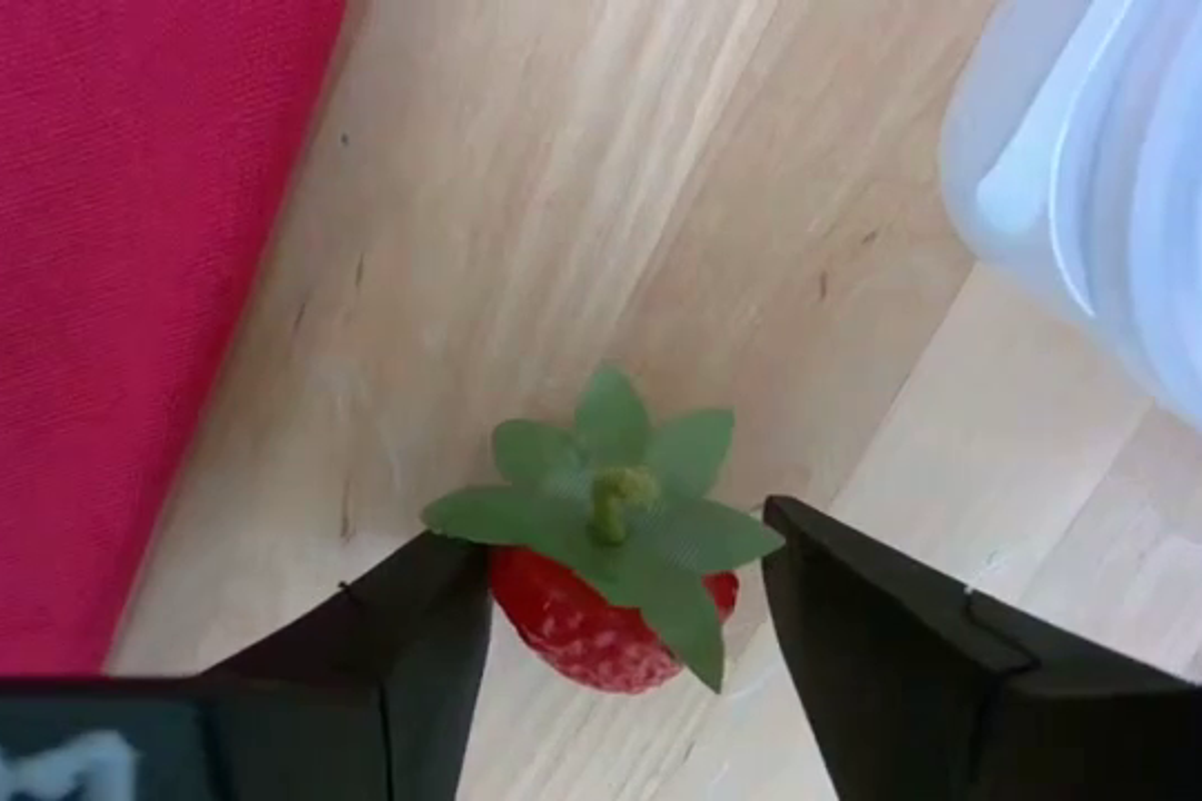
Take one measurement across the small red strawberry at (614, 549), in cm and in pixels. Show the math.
Actual size ≈ 4.5 cm
Edges: (531, 646), (731, 415)
Size in pixels = √((731 - 531)² + (646 - 415)²) = 306 px
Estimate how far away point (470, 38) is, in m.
0.09
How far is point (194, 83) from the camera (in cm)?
8.3
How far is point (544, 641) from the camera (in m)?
0.09
